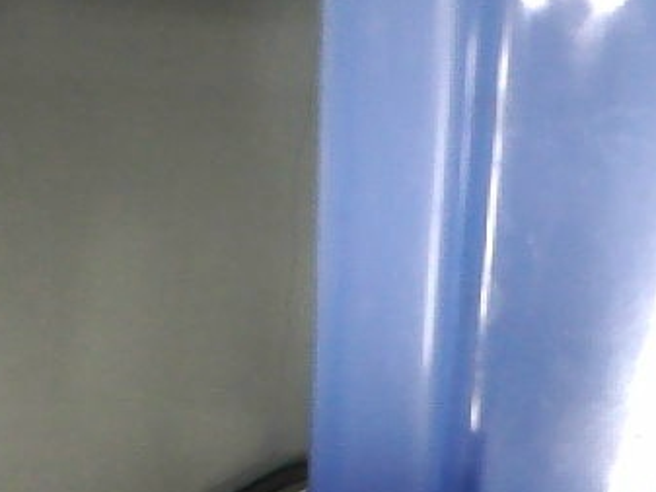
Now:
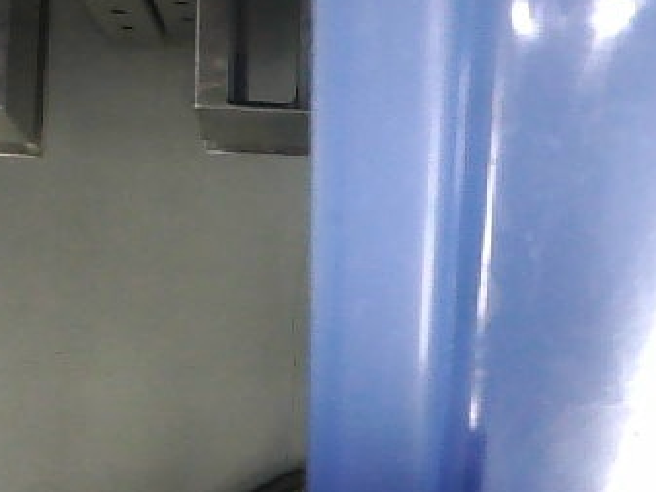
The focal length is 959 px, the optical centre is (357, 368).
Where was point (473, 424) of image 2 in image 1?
[474, 426]
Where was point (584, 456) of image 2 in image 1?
[585, 455]
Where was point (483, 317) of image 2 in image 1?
[485, 319]
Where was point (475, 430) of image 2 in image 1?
[476, 431]
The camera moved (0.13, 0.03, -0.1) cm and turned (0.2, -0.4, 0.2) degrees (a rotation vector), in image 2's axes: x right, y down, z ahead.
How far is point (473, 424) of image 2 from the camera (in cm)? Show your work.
Match in image 1: (474, 426)
Lens distortion: small
With the camera's turn undone = (474, 426) rotated by (-0.2, 0.4, -0.2) degrees = (481, 429)
Shift in x = 481 - 473 = 8 px, too small to triangulate
Estimated depth ≈ 16.1 cm
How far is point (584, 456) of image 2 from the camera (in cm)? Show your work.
Match in image 1: (585, 455)
Lens distortion: small
With the camera's turn undone = (585, 455) rotated by (-0.2, 0.4, -0.2) degrees = (592, 458)
Shift in x = 592 - 584 = 8 px, too small to triangulate
Estimated depth ≈ 16.2 cm
